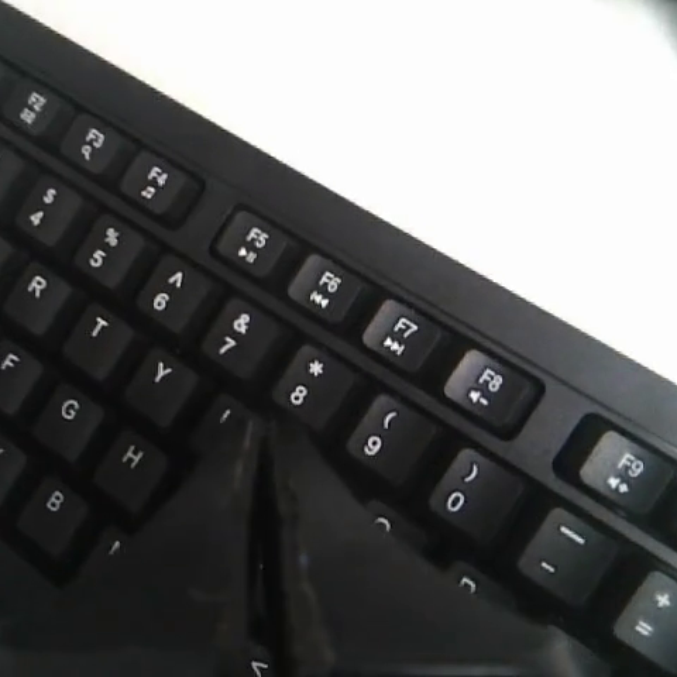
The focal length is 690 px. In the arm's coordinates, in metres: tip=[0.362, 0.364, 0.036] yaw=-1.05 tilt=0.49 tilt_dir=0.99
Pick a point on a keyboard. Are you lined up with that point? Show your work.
Keyboard: at (64, 278)
Spot straight below the gripper: (289, 479)
Offset right in the picture ≈ -0.056 m
Offset up in the picture ≈ 0.044 m
Picture right, in the arm's axes = (cos(yaw), sin(yaw)) = (cos(-1.05), sin(-1.05)) = (0.498, -0.867)
Picture up, in the arm's axes = (-sin(yaw), cos(yaw)) = (0.867, 0.498)
Move = offset right × picture right + offset up × picture up = -0.056 × (0.498, -0.867) + 0.044 × (0.867, 0.498) = (0.010, 0.070) m
New position = tip + move = (0.362, 0.364) + (0.010, 0.070) = (0.372, 0.434) m
Distance to move = √(0.010² + 0.070²) = 0.071 m
Lined up (within 0.02 m)? 0.071 ≥ 0.02, so no
